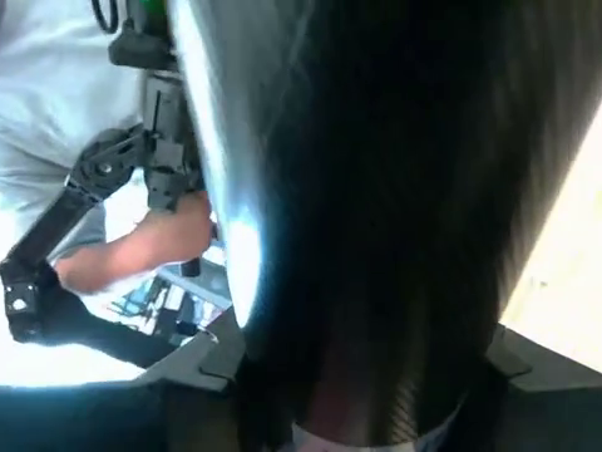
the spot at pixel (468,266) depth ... 50 millimeters
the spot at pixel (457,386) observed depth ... 63 millimeters
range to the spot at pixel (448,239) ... 47 millimeters
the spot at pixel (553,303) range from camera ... 322 millimeters
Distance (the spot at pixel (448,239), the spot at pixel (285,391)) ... 37 millimeters
